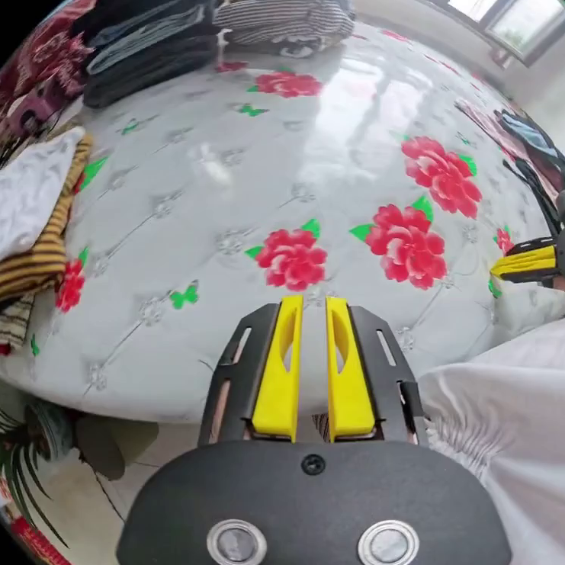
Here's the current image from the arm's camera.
the spot at (510, 296) camera depth: 23.8 cm.
distance camera to the spot at (165, 356): 21.2 cm.
true distance the spot at (173, 298) to the spot at (382, 242): 26.2 cm.
depth reading for the spot at (382, 242): 25.5 cm.
